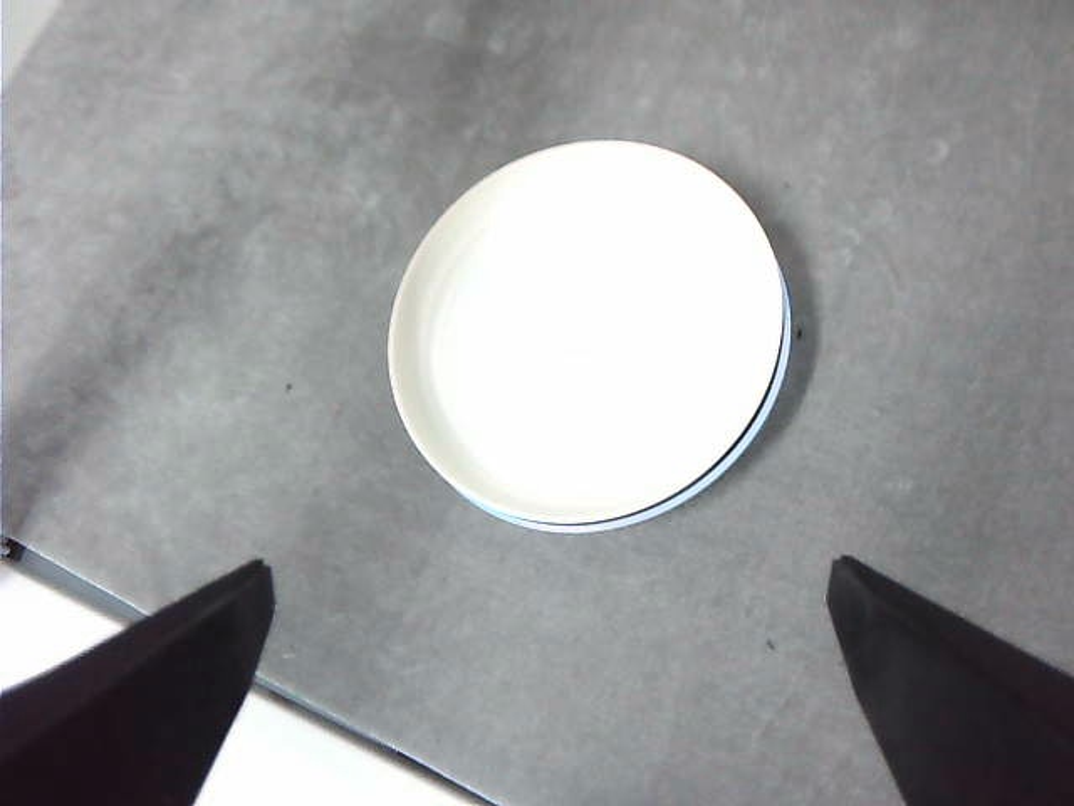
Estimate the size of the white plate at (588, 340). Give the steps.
True size ≈ 20.2 cm
Opposite edges: (444, 476), (731, 189)
Size in pixels = √((731 − 444)² + (476 − 189)²) = 406 px
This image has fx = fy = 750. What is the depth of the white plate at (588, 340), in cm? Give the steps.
Distance = focal length × true size ÷ size in pixels = 750 × 20.2 ÷ 406 = 37.3 cm
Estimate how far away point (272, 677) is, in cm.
40.1
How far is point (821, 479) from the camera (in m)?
0.346
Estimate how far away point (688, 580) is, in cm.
35.0
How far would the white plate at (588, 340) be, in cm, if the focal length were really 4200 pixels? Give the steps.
Distance = focal length × true size ÷ size in pixels = 4200 × 20.2 ÷ 406 = 209.0 cm
